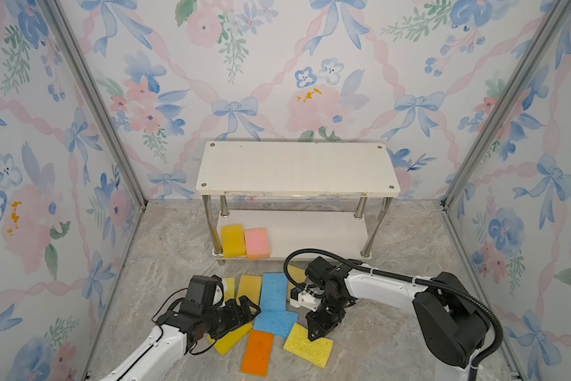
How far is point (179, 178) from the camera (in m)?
1.182
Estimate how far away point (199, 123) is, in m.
1.020
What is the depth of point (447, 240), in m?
1.122
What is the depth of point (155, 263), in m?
1.056
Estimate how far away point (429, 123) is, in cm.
102.1
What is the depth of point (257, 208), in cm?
121.6
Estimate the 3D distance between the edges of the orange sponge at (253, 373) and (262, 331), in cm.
11.4
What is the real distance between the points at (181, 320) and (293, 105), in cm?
70.3
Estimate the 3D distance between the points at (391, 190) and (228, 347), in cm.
59.2
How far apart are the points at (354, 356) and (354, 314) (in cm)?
12.3
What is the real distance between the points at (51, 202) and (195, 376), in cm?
55.6
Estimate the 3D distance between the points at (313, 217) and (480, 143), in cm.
58.6
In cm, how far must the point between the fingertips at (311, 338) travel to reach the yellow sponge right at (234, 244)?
35.7
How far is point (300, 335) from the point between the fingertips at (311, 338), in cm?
3.4
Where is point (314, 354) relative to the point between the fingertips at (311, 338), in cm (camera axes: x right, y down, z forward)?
0.4, 3.3, -2.8
